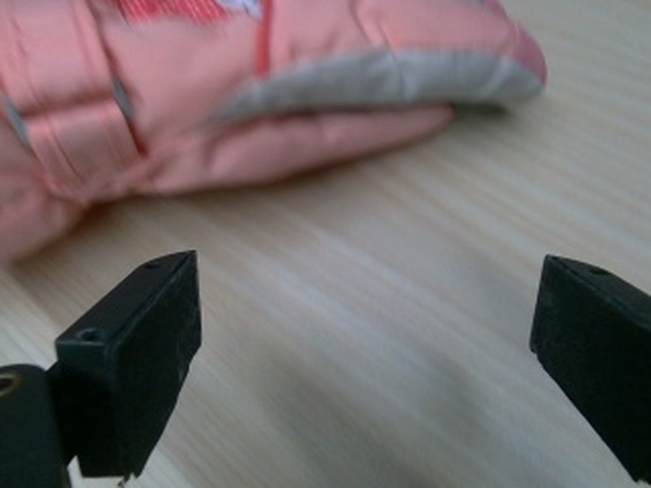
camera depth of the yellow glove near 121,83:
Not in this picture
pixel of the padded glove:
198,92
